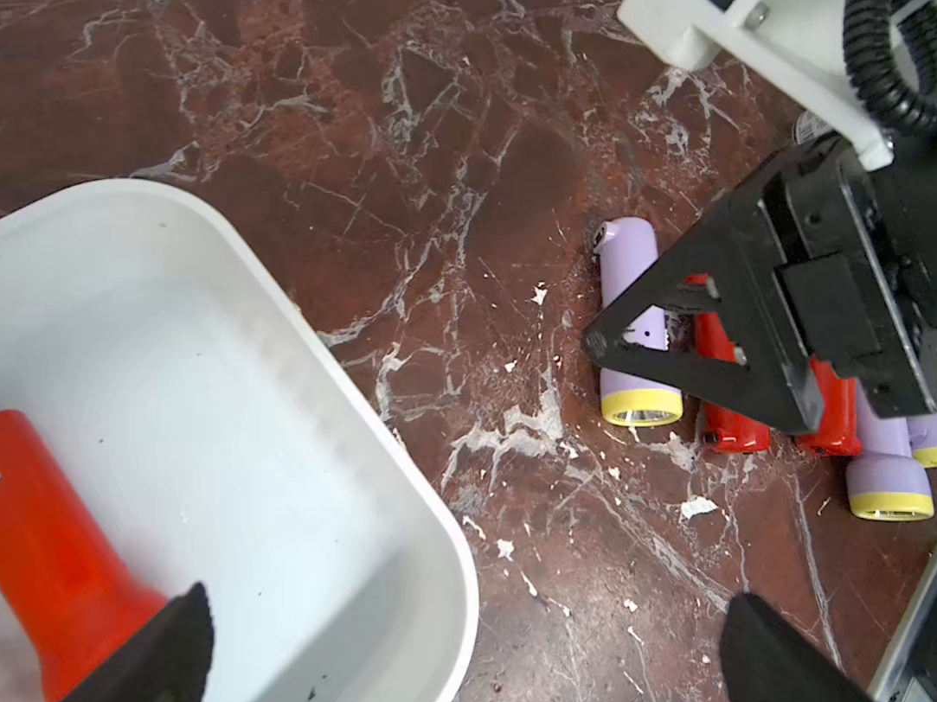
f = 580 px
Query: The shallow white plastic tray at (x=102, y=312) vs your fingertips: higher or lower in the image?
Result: The shallow white plastic tray at (x=102, y=312) is higher in the image.
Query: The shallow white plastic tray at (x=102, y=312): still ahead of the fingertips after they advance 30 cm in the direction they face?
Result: no
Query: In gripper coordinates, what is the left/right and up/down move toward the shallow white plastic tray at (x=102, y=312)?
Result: Move the gripper 17.6 cm left and 4.8 cm down.
